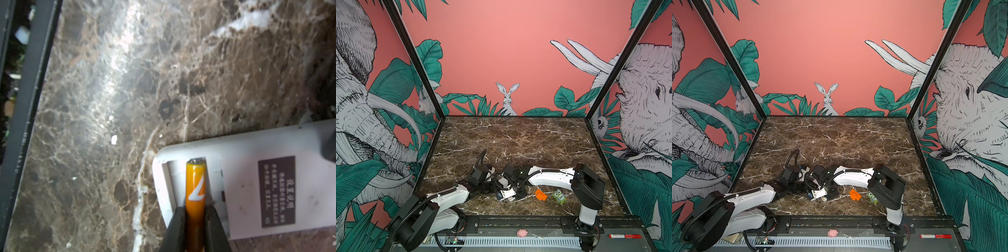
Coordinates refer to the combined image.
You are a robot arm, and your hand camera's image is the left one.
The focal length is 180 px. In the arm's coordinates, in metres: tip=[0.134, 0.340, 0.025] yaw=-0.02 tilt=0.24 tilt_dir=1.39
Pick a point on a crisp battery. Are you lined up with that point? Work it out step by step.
Crisp battery: at (195, 192)
Spot straight below the gripper: (191, 217)
Offset right in the image ≈ 0.002 m
Offset up in the image ≈ 0.020 m
Image right, in the arm's axes = (cos(yaw), sin(yaw)) = (cos(-0.02), sin(-0.02)) = (1.000, -0.020)
Image up, in the arm's axes = (-sin(yaw), cos(yaw)) = (0.020, 1.000)
Move = offset right × image right + offset up × image up = 0.002 × (1.000, -0.020) + 0.020 × (0.020, 1.000) = (0.002, 0.020) m
Goal = tip + move = (0.134, 0.340) + (0.002, 0.020) = (0.136, 0.360) m
Length of the move = √(0.002² + 0.020²) = 0.02010 m
Lined up (within 0.02 m)? 0.02010 ≥ 0.02, so no
